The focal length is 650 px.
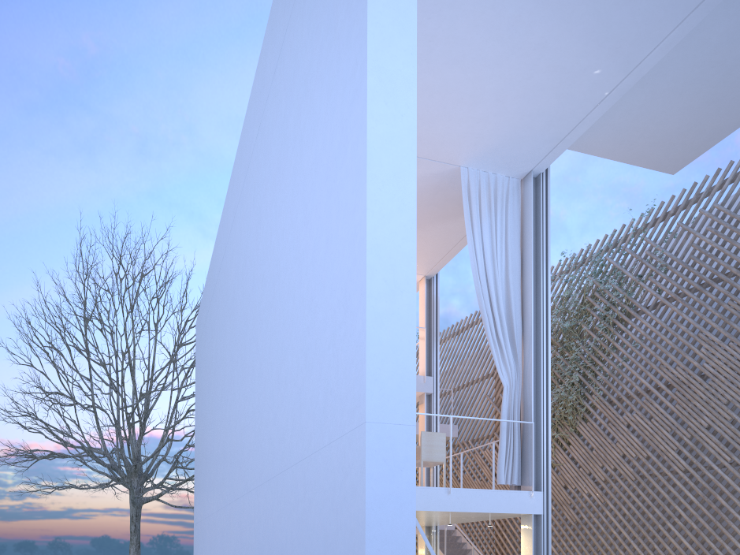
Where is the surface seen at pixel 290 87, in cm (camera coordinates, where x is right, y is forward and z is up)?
(-43, 417, 94)

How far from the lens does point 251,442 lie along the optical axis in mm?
4508

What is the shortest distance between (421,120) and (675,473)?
3.56 m

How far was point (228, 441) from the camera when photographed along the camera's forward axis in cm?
574

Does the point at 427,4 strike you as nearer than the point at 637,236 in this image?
Yes

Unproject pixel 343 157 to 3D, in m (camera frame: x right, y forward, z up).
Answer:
(-0.11, 2.95, 0.43)

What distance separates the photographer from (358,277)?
8.35 ft

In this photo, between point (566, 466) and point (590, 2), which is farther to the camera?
point (566, 466)

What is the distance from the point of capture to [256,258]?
4893mm

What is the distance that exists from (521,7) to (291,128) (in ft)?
4.31

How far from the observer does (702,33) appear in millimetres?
4633

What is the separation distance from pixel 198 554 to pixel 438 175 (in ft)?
18.3

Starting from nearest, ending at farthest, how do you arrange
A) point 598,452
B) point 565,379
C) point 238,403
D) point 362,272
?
1. point 362,272
2. point 238,403
3. point 598,452
4. point 565,379

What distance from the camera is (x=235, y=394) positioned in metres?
5.48

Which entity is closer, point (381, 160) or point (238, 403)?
point (381, 160)

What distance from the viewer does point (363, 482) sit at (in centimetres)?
219

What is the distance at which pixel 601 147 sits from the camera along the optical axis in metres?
5.58

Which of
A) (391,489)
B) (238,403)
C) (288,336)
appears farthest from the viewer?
(238,403)

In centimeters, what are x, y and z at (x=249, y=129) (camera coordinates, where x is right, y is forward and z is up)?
(-91, 566, 102)

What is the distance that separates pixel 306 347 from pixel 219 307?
157 inches

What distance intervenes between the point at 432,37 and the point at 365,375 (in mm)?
2519

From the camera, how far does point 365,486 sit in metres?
2.17

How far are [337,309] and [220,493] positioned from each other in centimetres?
401
